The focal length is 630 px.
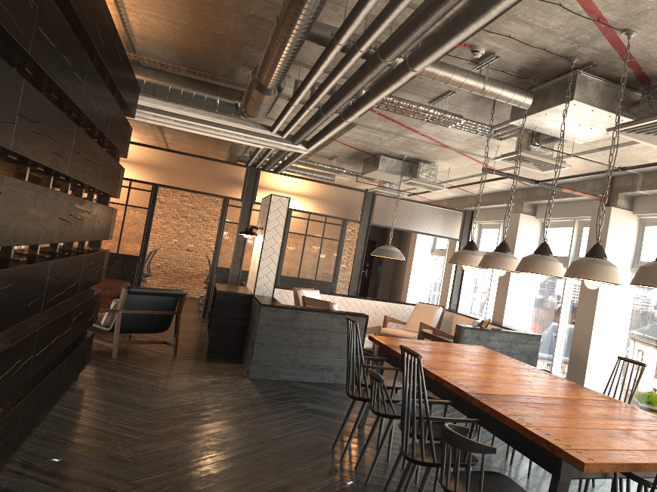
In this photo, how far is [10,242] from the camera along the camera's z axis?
10.8 ft

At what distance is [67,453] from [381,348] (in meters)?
2.28

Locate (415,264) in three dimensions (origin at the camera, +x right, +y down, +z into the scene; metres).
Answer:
(2.09, 0.45, 15.85)

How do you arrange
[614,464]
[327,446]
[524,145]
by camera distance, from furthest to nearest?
[524,145] → [327,446] → [614,464]

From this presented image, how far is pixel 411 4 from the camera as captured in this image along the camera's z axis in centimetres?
402

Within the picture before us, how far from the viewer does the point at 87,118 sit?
4.60 m

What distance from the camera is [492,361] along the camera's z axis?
5.16 meters

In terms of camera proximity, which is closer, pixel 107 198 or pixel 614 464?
pixel 614 464

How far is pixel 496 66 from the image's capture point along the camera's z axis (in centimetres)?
473

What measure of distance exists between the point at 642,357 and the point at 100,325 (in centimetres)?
636

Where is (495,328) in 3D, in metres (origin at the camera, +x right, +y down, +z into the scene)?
(2.13, 1.10, 8.17)

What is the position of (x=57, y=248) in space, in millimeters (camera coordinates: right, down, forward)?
(-1725, 26, 5103)

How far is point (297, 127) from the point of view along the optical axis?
30.0ft

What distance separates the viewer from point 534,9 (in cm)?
359

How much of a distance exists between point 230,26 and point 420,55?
2.12 meters

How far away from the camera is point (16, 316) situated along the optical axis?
3651 millimetres

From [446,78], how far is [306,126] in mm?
2540

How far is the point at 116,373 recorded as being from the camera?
713 centimetres

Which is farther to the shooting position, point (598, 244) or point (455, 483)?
point (598, 244)

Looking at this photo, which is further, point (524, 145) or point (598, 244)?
point (524, 145)

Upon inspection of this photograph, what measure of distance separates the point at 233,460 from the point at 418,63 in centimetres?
290

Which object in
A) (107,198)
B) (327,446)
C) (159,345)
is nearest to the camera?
(327,446)

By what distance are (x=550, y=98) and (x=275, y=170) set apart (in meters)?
7.44
